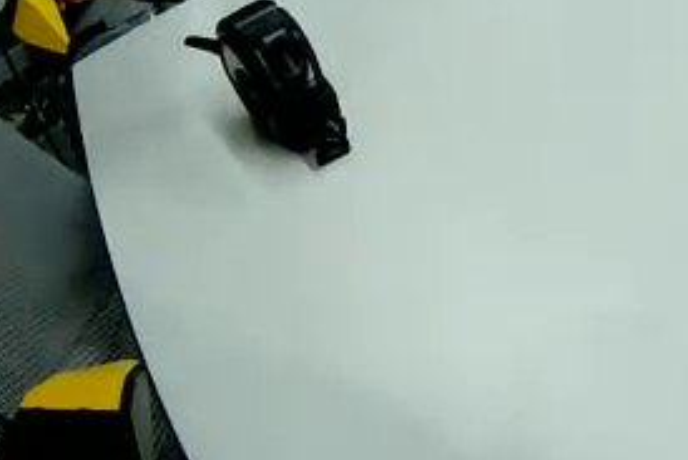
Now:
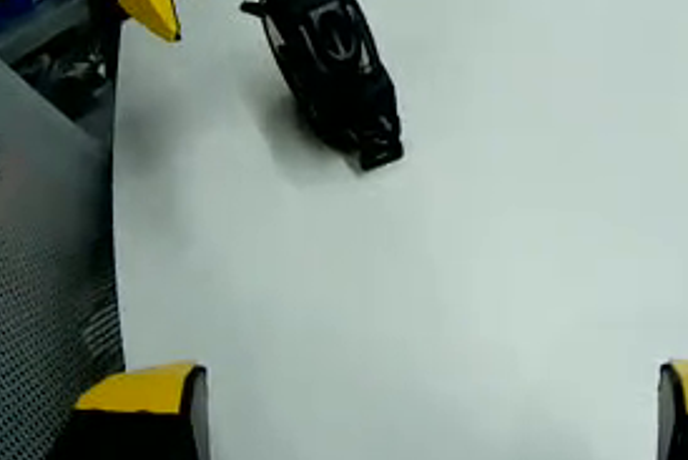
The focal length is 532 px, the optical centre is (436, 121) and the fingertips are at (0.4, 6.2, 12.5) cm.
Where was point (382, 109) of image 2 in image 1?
[329, 114]
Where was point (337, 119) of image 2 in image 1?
[294, 127]
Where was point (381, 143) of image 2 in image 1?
[332, 141]
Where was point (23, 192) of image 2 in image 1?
[23, 216]
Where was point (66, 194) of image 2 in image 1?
[55, 219]
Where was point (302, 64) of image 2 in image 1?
[259, 83]
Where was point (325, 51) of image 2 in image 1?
[279, 71]
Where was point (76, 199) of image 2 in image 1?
[65, 223]
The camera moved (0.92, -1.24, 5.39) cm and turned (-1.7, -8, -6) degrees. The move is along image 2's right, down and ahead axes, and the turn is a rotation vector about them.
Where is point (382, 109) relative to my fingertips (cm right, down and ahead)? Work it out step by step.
Same point in image 1: (329, 114)
Lens distortion: too large to triangulate
Estimated depth: about 27.2 cm
Right of the camera = (x - centre x) * depth / focal length = (382 - 436) * 27.2 / 532 = -2.8 cm
Down from the camera = (y - centre y) * depth / focal length = (109 - 121) * 27.2 / 532 = -0.6 cm
From the fingertips = (right, down, depth) - fingertips = (-2.8, -0.6, 27.2) - (0.4, 6.2, 12.5) = (-3.2, -6.8, 14.7) cm
Between the fingers? no
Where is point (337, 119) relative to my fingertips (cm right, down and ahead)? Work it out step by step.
Same point in image 1: (294, 127)
Lens distortion: too large to triangulate
Estimated depth: about 26.8 cm
Right of the camera = (x - centre x) * depth / focal length = (337 - 436) * 26.8 / 532 = -5.0 cm
Down from the camera = (y - centre y) * depth / focal length = (119 - 121) * 26.8 / 532 = -0.1 cm
From the fingertips = (right, down, depth) - fingertips = (-5.0, -0.1, 26.8) - (0.4, 6.2, 12.5) = (-5.4, -6.3, 14.3) cm
Between the fingers? no
